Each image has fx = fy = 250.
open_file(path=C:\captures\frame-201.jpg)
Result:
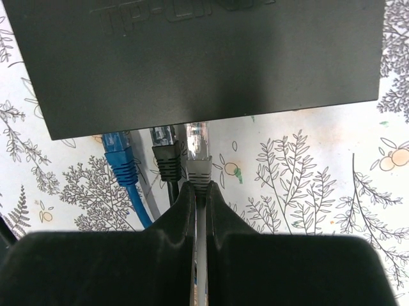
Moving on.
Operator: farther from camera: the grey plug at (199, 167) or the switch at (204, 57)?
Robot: The grey plug.
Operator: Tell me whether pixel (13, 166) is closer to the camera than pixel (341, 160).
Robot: Nope.
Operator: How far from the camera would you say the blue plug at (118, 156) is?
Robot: 0.141 m.
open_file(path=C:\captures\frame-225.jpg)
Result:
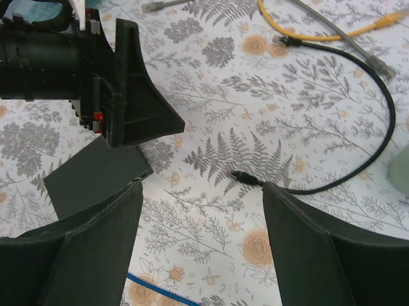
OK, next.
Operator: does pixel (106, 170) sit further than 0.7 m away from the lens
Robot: Nope.
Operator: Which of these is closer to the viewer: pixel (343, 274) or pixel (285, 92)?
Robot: Pixel (343, 274).
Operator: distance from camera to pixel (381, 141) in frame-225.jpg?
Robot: 0.325 m.
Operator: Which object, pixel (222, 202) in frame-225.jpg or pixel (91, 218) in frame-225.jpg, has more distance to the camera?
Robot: Pixel (222, 202) in frame-225.jpg.
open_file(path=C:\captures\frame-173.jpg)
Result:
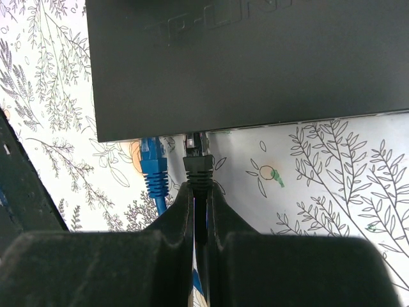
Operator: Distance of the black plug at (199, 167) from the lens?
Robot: 0.127 m.
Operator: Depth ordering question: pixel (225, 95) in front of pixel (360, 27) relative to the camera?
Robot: Nope.
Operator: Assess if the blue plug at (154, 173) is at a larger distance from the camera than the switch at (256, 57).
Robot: Yep.
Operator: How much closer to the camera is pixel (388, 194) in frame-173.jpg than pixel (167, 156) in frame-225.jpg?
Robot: 0.278 m.
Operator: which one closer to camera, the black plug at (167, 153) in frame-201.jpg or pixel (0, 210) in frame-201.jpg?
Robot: The black plug at (167, 153) in frame-201.jpg.
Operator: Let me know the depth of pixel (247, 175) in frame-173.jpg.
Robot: 0.142 m.
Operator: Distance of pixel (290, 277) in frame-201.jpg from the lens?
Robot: 0.031 m.
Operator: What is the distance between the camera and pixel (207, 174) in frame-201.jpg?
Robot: 0.134 m.
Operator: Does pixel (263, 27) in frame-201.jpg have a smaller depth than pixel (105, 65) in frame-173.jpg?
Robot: Yep.
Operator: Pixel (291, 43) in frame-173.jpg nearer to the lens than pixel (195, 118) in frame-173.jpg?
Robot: Yep.
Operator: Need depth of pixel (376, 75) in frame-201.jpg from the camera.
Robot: 0.102 m.
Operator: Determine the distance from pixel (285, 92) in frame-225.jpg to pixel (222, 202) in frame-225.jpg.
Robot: 0.189 m.
